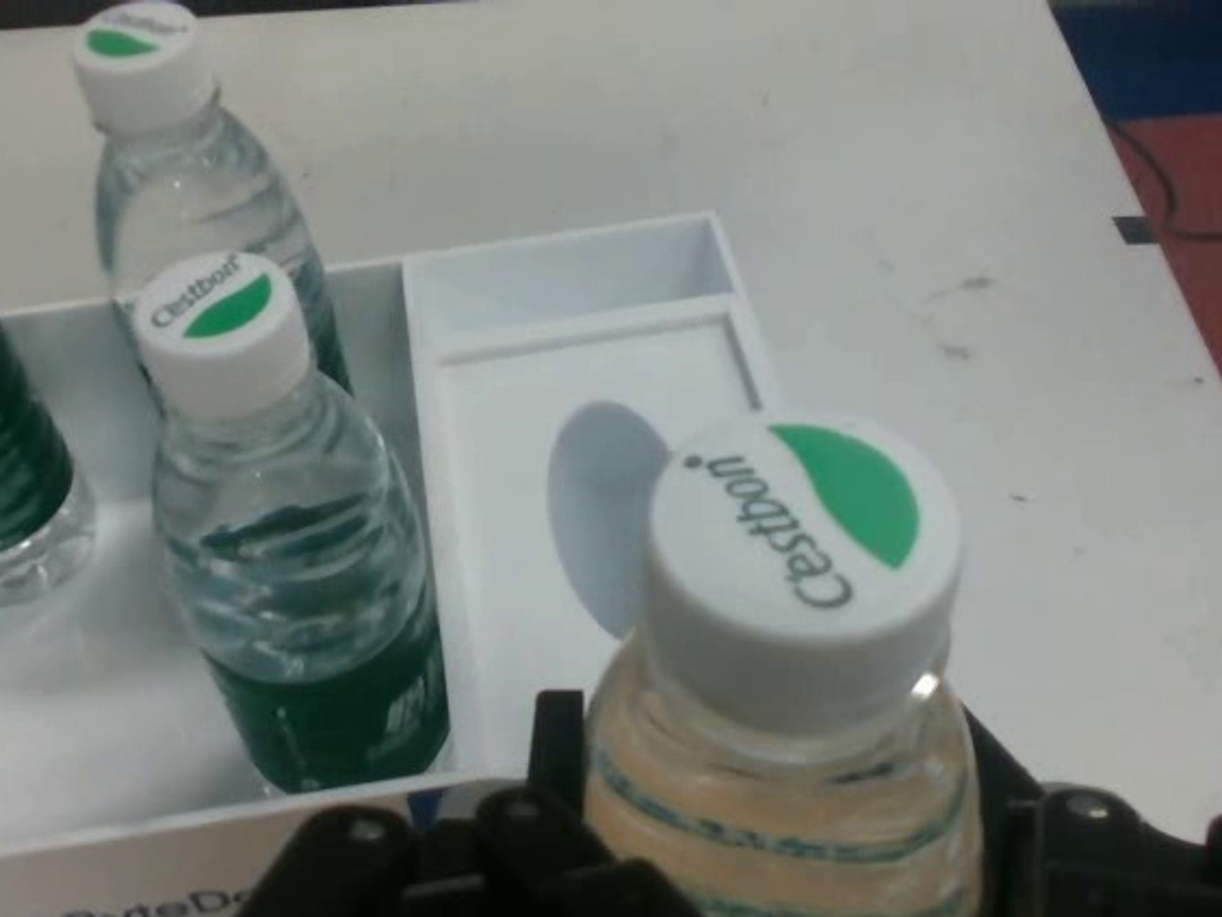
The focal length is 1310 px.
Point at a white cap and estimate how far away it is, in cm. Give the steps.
Pixel: (217, 319)
Opposite edges: (144, 361), (300, 309)
Size in the image = √((300 − 144)² + (361 − 309)²) = 164 px
Actual size ≈ 3.1 cm
Distance = focal length × actual size / size in the image = 1310 × 3.1 / 164 = 24.8 cm
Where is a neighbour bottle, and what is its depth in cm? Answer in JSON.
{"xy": [785, 846], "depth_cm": 14.7}
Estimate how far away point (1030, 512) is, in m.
0.442
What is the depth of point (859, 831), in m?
0.145
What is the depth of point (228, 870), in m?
0.323
